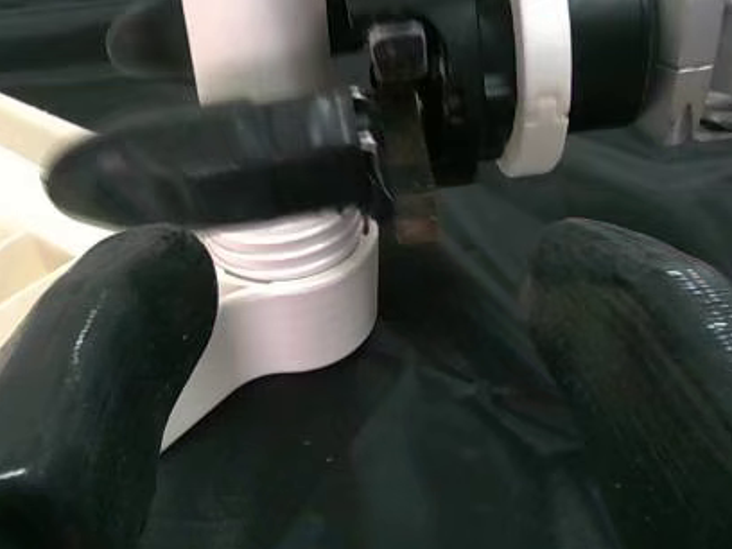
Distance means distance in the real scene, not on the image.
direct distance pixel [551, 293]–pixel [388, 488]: 10 cm
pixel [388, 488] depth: 18 cm
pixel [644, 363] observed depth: 7 cm
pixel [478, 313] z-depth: 23 cm
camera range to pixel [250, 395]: 20 cm
